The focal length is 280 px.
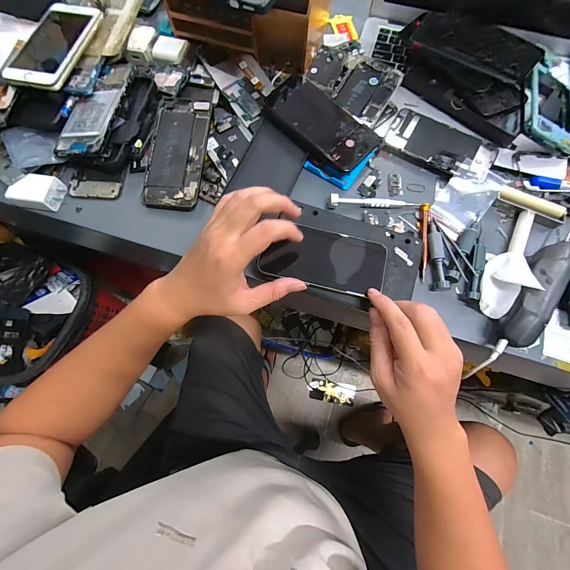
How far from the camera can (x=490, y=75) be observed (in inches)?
15.03

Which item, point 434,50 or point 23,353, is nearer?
point 434,50

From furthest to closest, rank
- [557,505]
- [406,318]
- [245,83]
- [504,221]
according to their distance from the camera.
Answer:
[557,505], [245,83], [504,221], [406,318]

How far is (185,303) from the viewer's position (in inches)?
11.56

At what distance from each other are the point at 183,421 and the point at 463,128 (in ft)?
2.119

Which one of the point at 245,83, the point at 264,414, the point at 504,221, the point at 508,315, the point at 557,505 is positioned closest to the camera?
the point at 508,315

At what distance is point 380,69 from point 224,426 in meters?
0.640

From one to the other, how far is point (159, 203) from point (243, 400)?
380 mm

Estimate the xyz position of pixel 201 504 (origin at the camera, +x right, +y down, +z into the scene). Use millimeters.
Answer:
(-76, 200, 253)

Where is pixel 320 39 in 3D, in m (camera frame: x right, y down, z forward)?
(0.057, -0.388, 0.439)

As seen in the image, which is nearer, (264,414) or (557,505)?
(264,414)

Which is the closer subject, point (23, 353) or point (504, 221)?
point (504, 221)

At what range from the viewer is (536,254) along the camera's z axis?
33.5 centimetres

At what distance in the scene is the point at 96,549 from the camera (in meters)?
0.196

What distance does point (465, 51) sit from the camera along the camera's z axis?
39.0cm

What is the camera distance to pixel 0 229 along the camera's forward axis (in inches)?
27.16

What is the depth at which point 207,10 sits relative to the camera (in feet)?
1.322

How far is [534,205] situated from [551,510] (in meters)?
1.114

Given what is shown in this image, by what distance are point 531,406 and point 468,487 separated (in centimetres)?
70.7

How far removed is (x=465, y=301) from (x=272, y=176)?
287 mm

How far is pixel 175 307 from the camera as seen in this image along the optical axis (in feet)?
0.964

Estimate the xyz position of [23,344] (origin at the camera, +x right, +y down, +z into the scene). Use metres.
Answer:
(-0.637, 0.145, 0.676)

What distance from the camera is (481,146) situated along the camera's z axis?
384 mm
